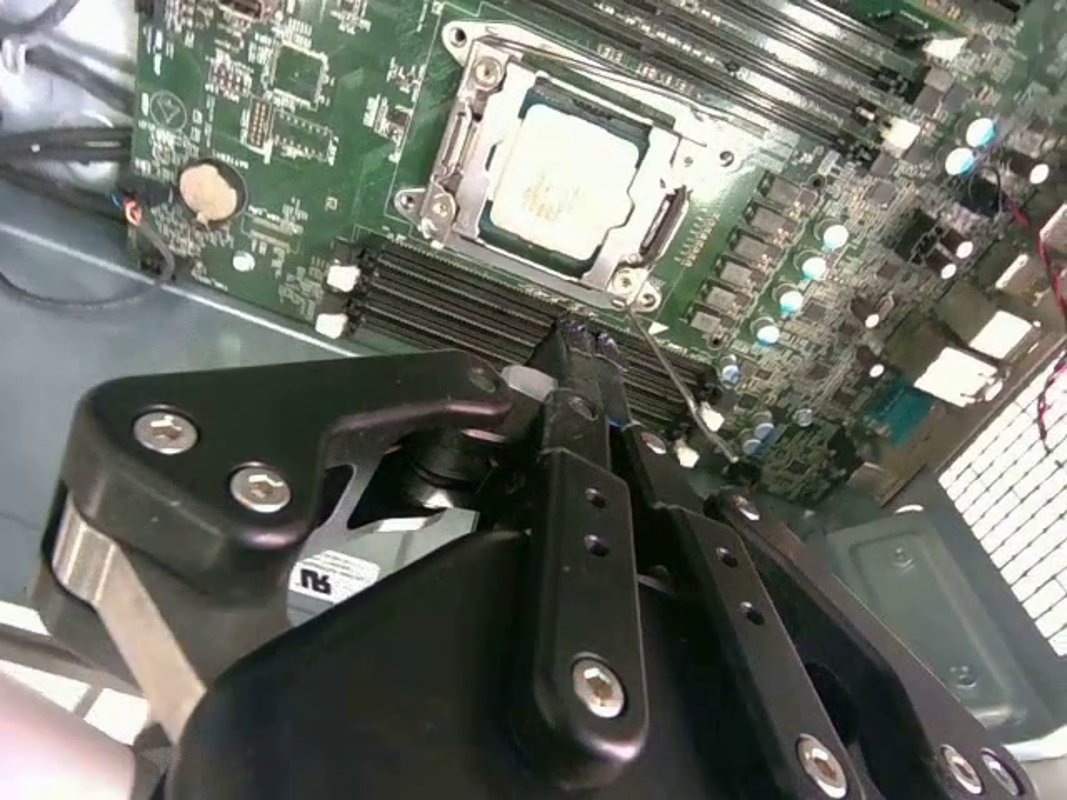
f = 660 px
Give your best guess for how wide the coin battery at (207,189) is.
roughly 2.2 centimetres
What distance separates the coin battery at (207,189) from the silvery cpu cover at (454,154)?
8.9 centimetres
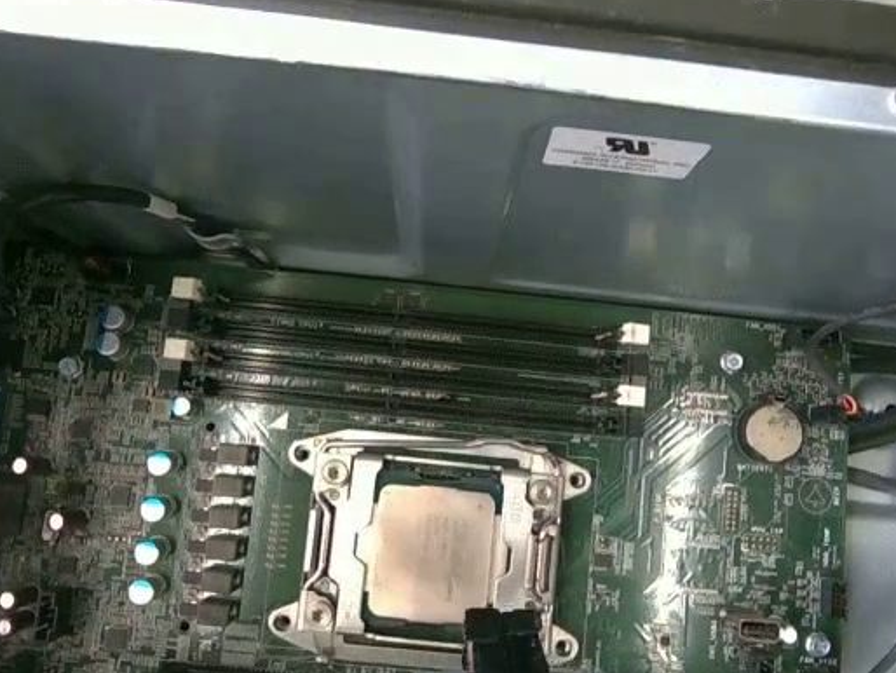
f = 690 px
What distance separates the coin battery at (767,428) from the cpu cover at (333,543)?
15.2 centimetres
